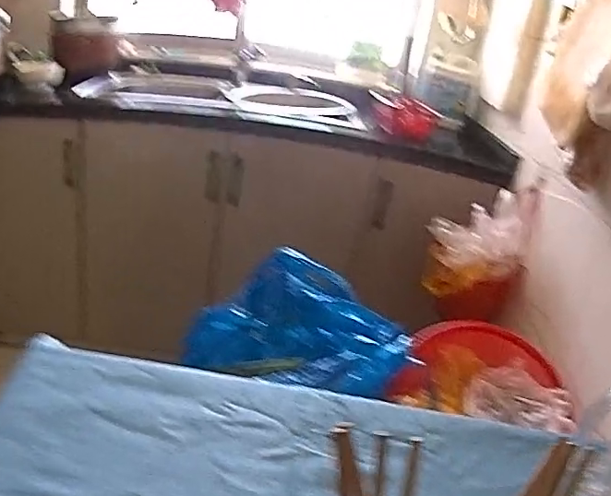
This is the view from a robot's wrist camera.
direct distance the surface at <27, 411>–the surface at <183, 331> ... 44.5 in
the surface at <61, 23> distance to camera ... 59.0 in
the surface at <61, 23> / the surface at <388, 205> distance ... 42.4 in
